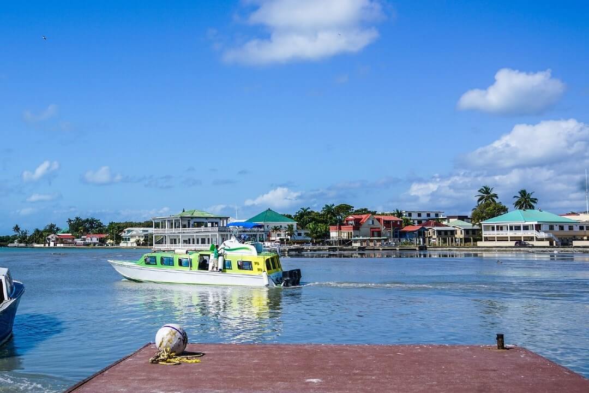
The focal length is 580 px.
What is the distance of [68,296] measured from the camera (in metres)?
36.8

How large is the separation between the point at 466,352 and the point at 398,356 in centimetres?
167

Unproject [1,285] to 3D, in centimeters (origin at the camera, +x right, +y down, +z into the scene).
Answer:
(-1051, 320, 2072)

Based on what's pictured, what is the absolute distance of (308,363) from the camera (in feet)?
40.3

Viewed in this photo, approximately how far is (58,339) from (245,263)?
18.3 meters

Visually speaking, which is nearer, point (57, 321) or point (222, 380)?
point (222, 380)

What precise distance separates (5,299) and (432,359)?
15362mm

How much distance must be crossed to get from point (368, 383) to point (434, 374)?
159cm

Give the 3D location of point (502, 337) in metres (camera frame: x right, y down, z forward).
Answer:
(4.86, 3.29, 13.52)

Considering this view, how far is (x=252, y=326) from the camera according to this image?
75.8 feet

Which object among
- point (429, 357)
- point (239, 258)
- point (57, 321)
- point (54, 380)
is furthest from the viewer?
point (239, 258)

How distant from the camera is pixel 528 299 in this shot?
3216 cm

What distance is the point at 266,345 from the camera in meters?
14.4

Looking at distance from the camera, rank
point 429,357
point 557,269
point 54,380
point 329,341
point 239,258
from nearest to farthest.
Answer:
point 429,357 → point 54,380 → point 329,341 → point 239,258 → point 557,269

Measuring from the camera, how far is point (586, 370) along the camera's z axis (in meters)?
15.5

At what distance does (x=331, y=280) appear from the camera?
154 ft

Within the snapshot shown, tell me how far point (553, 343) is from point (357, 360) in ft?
33.5

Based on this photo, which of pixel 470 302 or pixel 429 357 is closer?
pixel 429 357

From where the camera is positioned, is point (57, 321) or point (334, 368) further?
point (57, 321)

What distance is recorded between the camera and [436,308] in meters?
28.2

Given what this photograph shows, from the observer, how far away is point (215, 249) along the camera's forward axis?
39750mm

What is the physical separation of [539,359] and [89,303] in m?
25.9

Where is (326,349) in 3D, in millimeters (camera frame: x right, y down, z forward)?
(770, 3692, 13922)
